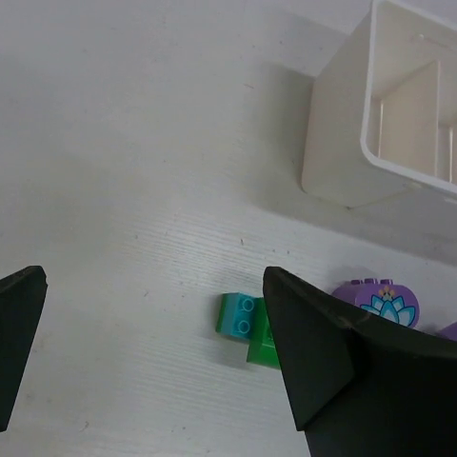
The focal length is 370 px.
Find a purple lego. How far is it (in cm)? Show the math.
Position in the image: (390, 300)
Edge pixels: (348, 282), (419, 311)
Size in the image = sqrt((419 - 348)**2 + (311 - 282)**2) = 77 px
Actual size ~ 6.0 cm
Distance = focal length * actual size / size in the image = 370 * 6.0 / 77 = 28.8 cm
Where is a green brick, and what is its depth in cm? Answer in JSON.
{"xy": [261, 352], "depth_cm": 25.1}
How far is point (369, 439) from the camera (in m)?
0.077
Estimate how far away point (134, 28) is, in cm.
32.7
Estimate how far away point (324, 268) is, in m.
0.327
